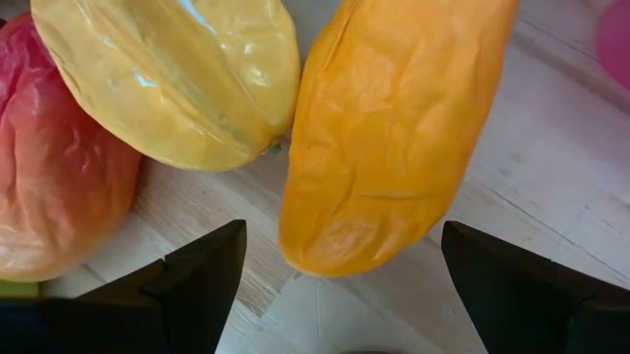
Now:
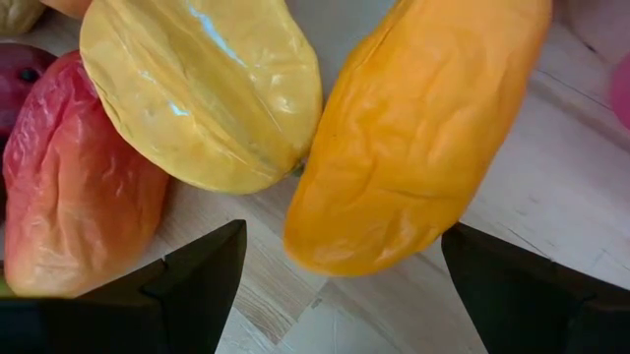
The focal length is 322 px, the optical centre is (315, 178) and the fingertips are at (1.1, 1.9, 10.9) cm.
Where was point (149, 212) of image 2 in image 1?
[120, 189]
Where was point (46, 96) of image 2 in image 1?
out of view
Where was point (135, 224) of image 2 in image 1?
[105, 201]
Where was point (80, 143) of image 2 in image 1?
[37, 114]
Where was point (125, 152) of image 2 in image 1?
[89, 126]
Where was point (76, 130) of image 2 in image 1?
[32, 100]
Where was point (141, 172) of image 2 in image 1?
[108, 147]
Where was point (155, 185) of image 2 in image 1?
[125, 161]
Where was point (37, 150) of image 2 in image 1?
out of view
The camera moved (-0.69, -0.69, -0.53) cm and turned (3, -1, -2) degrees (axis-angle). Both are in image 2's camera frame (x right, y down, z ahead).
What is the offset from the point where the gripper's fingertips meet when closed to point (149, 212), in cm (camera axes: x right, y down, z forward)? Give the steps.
In image 1: (120, 189)
Lens distortion: small
With the camera's turn undone = (120, 189) rotated by (-3, 1, 2) degrees = (127, 199)
Shift in x = 127 − 149 = -22 px
Pixels from centre = 127 − 315 = -188 px
Depth = (focal length × move right − pixels from centre × move ahead) / shift = (322 × (-0.69) − (-188) × (-0.53)) / (-22) = (-222.18 − 99.64) / (-22) = -321.82 / (-22) = 14.6 cm
Right of the camera = (x − centre x) × depth / focal length = (149 − 315) × 14.6 / 322 = -7.5 cm
Down from the camera = (y − centre y) × depth / focal length = (212 − 178) × 14.6 / 322 = 1.5 cm
From the fingertips = (right, down, depth) − fingertips = (-7.5, 1.5, 14.6) − (1.1, 1.9, 10.9) = (-8.6, -0.4, 3.7) cm
Between the fingers? no
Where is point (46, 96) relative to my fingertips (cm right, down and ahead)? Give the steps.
In image 1: out of view, so can't triangulate
Estimated depth ≈ 12.3 cm
Right of the camera = (x − centre x) × depth / focal length = (46 − 315) × 12.3 / 322 = -10.3 cm
Down from the camera = (y − centre y) × depth / focal length = (96 − 178) × 12.3 / 322 = -3.1 cm
From the fingertips = (right, down, depth) − fingertips = (-10.3, -3.1, 12.3) − (1.1, 1.9, 10.9) = (-11.4, -5.0, 1.4) cm
Between the fingers? no
